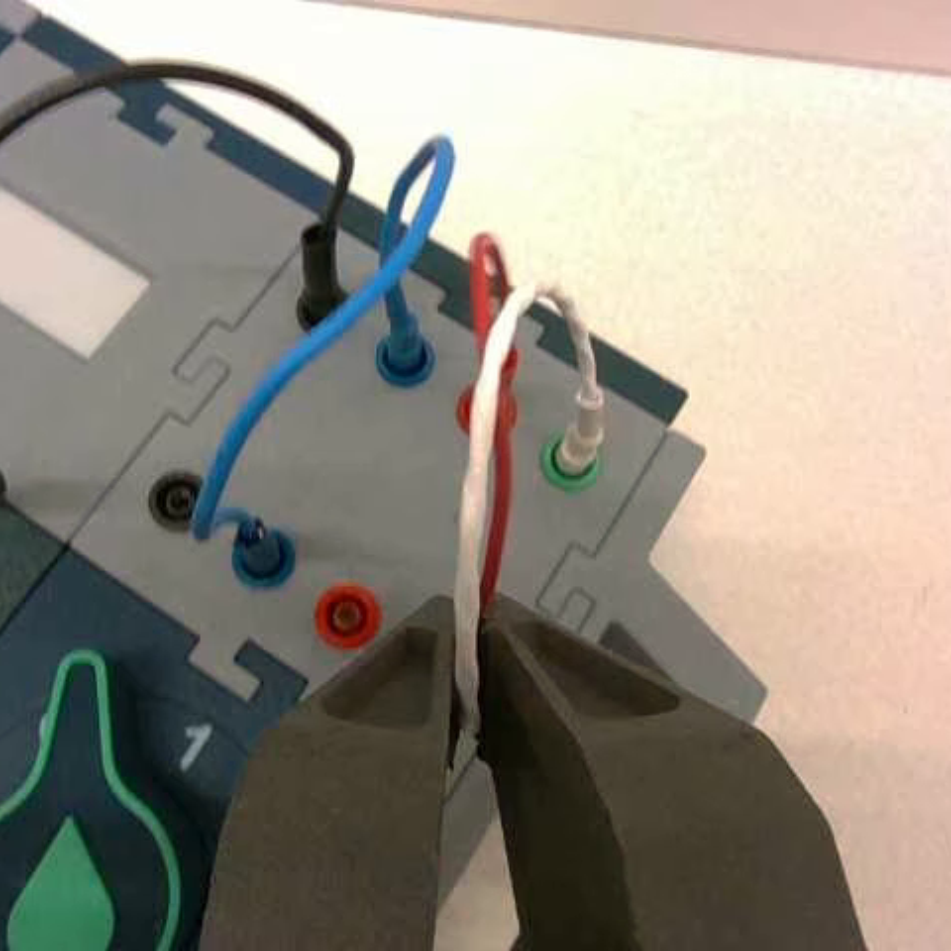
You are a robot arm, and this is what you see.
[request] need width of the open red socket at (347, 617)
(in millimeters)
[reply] Approx. 15 millimeters
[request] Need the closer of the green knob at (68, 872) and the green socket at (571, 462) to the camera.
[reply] The green knob
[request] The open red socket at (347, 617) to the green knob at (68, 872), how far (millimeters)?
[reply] Approx. 71 millimeters
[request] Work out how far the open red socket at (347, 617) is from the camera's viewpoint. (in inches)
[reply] Approx. 7.3 inches
